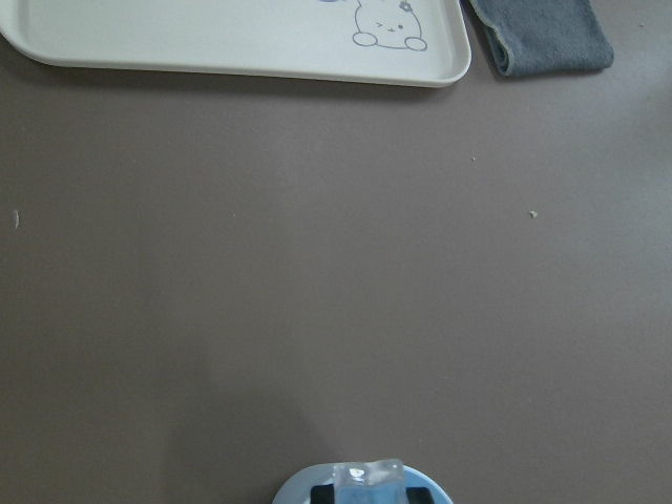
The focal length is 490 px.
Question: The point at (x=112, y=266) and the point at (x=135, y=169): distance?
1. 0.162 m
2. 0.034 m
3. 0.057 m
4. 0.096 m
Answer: 3.

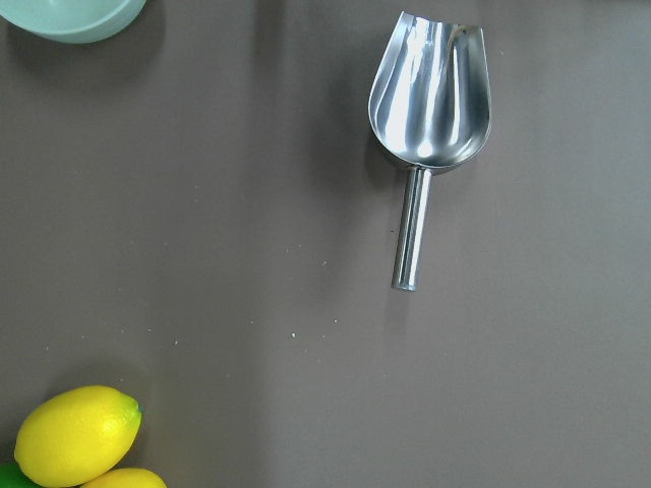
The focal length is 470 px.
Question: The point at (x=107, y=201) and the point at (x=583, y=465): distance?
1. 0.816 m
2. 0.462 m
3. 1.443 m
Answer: 2.

